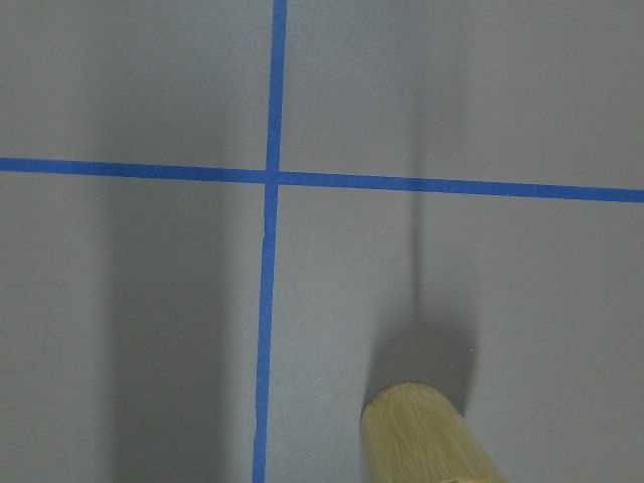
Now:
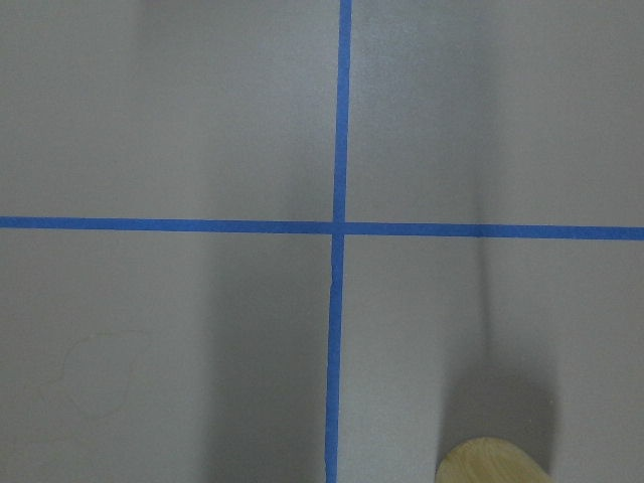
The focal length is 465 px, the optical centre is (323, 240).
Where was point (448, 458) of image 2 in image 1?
[373, 403]
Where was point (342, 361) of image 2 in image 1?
[274, 314]
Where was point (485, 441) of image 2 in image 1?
[409, 387]
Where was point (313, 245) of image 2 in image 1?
[245, 194]
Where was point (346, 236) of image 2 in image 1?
[280, 187]
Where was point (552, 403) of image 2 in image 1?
[472, 350]
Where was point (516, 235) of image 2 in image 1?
[452, 190]
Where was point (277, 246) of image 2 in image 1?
[205, 194]
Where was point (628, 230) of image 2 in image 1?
[557, 189]
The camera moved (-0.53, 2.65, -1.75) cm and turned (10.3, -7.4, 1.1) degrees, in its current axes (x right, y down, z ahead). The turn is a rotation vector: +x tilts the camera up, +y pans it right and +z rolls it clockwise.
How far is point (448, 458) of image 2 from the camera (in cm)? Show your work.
Match in image 1: (373, 403)
Lens distortion: small
Corrected for the turn = (373, 403) rotated by (-10.3, 7.4, -1.1) degrees = (447, 508)
Disparity in y = 508 - 458 = 50 px
Pixels from centre = 508 - 240 = 268 px
Depth = (focal length · move down - pixels from centre · move ahead) / disparity = (465 · 2.65 - 268 · (-1.75)) / 50 = (1232.25 - (-469)) / 50 = 1701.25 / 50 = 34.0 cm
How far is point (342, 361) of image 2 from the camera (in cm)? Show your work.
Match in image 1: (274, 314)
Lens distortion: small
Corrected for the turn = (274, 314) rotated by (-10.3, 7.4, -1.1) degrees = (336, 403)
Disparity in y = 403 - 361 = 42 px
Pixels from centre = 403 - 240 = 163 px
Depth = (focal length · move down - pixels from centre · move ahead) / disparity = (465 · 2.65 - 163 · (-1.75)) / 42 = (1232.25 - (-285.25)) / 42 = 1517.5 / 42 = 36.1 cm
